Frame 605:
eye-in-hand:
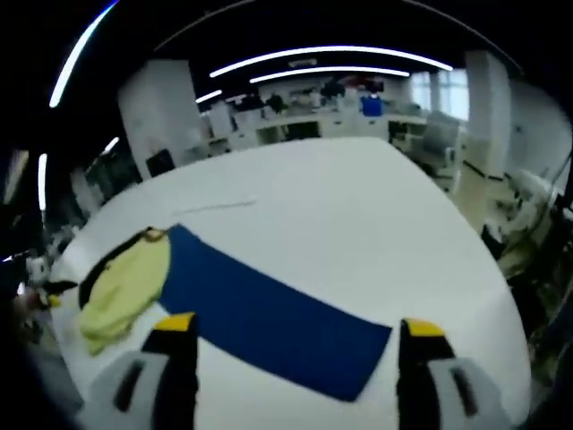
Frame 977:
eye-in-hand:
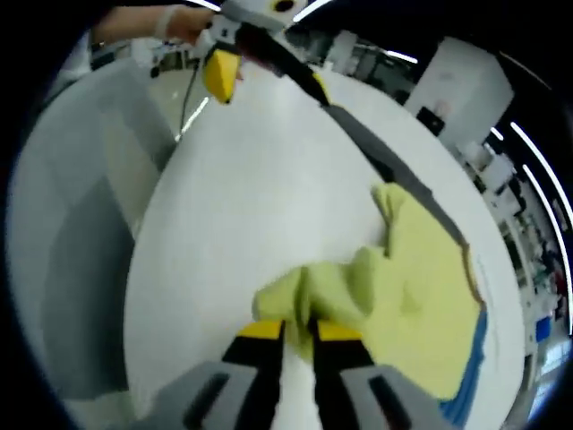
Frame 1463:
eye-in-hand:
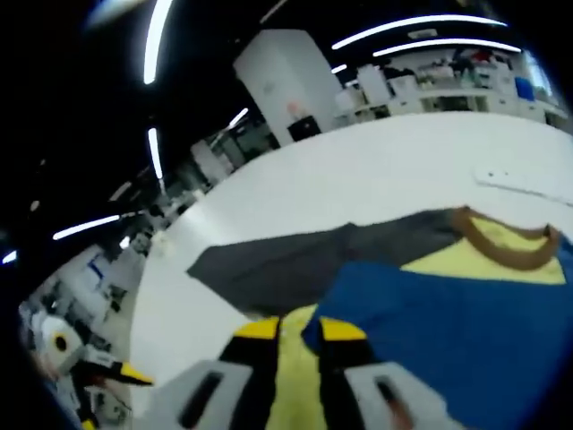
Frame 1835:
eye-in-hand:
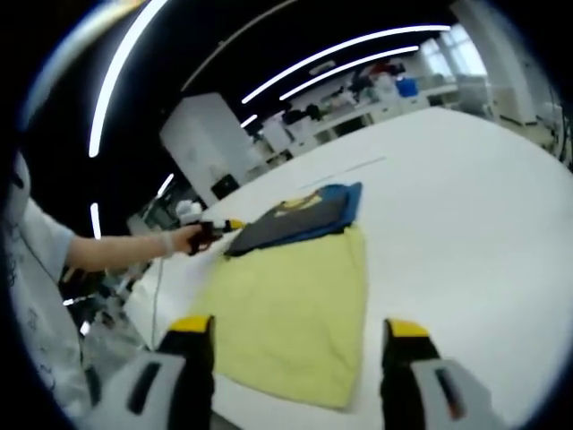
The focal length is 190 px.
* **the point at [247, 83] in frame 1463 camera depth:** 2288 millimeters
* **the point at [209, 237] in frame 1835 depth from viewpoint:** 476 millimeters
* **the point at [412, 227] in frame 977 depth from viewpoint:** 198 millimeters
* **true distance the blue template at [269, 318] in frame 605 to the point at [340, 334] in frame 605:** 80 millimeters
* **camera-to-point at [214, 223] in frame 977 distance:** 153 millimeters
